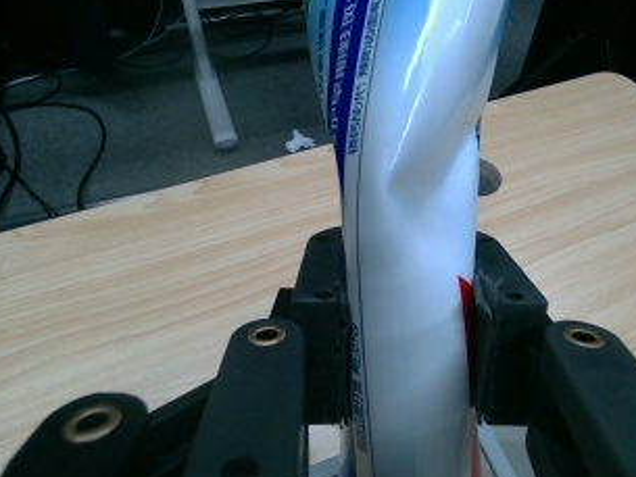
Estimate depth: point (x=332, y=178). Use inches. Roughly is fine. Spell it out.
Fifteen inches.

Find the distance between point (x=213, y=105) and the camera. Use inches. Roughly is fine. Spell it out.
Fifty-seven inches.

Along the viewing direction, how far away is point (x=245, y=186)? Use inches. Roughly is fine. Spell it out.
Fifteen inches.

Compare point (x=380, y=105) with point (x=334, y=178): which one is closer to the camera?
Point (x=380, y=105).

Compare point (x=126, y=332) with point (x=172, y=432): which one is closer to the camera?
Point (x=172, y=432).

Between point (x=126, y=332) and point (x=380, y=105), what's the distance? Use inches. Roughly is fine. Spell it out.
Eleven inches.

